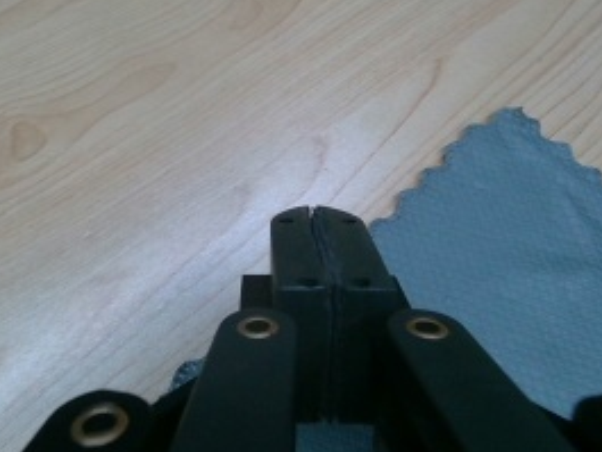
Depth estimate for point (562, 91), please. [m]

0.20 m

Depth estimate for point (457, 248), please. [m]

0.16 m

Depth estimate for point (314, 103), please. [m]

0.18 m

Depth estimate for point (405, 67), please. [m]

0.19 m

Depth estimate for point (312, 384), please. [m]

0.08 m

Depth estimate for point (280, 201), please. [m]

0.16 m

